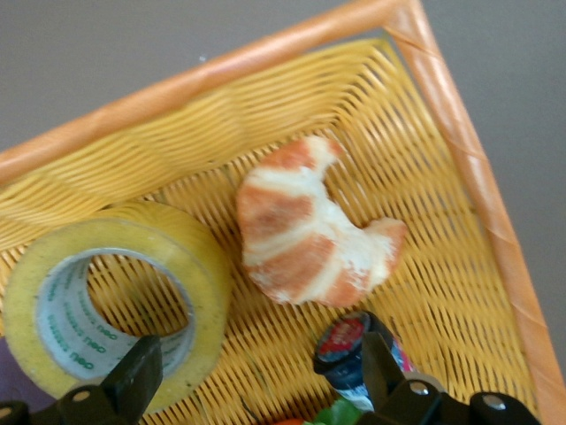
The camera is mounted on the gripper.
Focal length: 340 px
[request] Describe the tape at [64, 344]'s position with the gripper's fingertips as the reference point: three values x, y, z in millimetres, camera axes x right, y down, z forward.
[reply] -113, 14, 26
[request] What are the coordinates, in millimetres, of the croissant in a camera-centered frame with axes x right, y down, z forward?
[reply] 11, 20, 178
